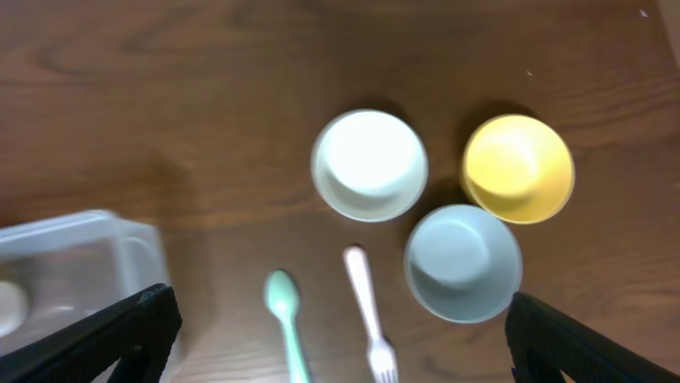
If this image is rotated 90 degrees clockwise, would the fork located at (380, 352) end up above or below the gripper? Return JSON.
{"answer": "below"}
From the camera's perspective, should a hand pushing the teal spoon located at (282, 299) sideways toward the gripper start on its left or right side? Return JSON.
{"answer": "left"}
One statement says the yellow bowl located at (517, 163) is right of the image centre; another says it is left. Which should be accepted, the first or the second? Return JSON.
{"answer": "the first"}
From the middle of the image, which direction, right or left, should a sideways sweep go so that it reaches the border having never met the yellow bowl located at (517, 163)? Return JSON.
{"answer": "left"}
